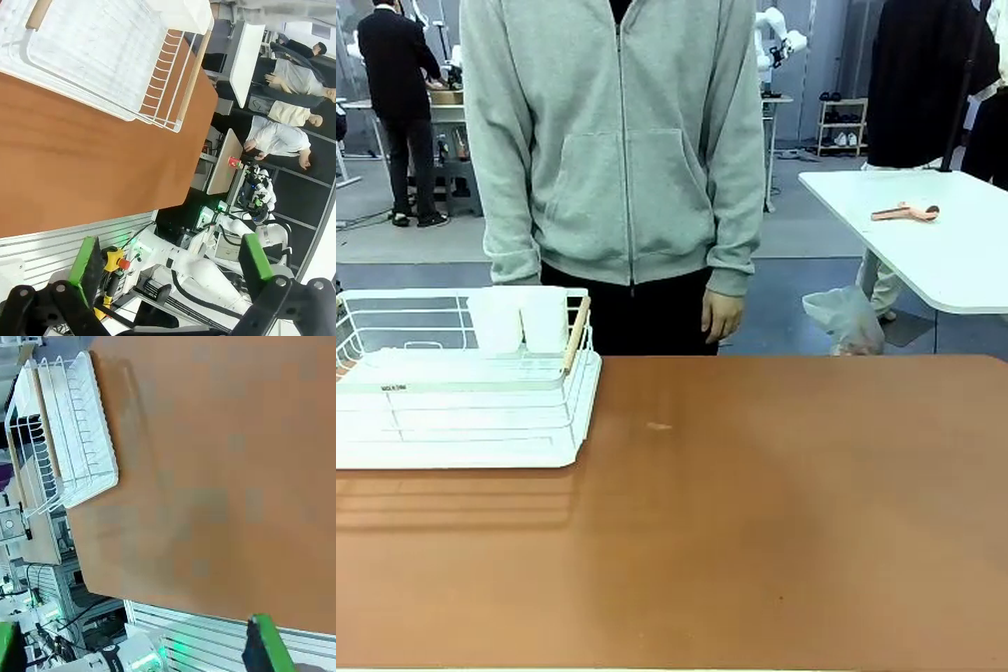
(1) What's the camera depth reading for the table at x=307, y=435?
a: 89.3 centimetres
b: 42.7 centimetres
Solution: b: 42.7 centimetres
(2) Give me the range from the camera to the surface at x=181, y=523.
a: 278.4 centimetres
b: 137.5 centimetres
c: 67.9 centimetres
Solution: c: 67.9 centimetres
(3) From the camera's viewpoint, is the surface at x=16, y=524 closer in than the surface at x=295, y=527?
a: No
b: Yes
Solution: a: No
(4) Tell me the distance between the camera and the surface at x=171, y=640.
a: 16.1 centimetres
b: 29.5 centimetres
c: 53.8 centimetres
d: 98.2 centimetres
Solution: d: 98.2 centimetres
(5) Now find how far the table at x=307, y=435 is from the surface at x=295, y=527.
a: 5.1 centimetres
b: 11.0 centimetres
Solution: b: 11.0 centimetres
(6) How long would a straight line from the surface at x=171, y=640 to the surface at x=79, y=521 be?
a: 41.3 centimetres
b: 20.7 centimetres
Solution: a: 41.3 centimetres
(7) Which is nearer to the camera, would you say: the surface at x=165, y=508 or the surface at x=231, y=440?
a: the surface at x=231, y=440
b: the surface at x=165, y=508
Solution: a: the surface at x=231, y=440
